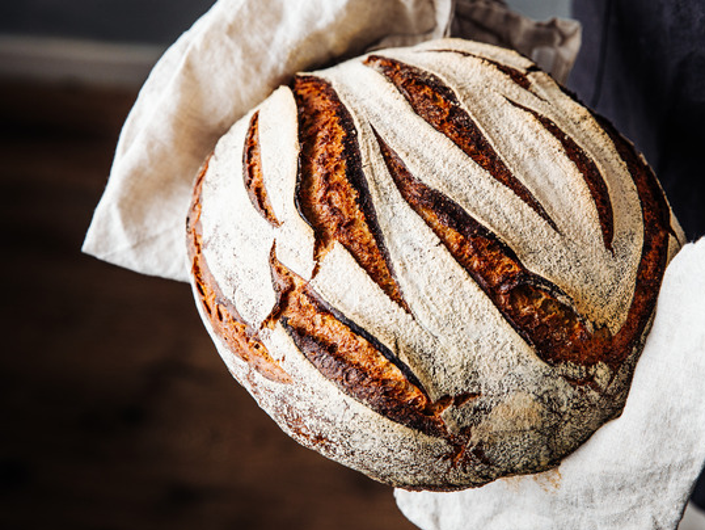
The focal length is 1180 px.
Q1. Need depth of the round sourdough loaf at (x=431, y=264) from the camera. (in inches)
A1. 22.9 in.

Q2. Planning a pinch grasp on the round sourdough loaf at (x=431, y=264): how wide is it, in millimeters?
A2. 240 mm.

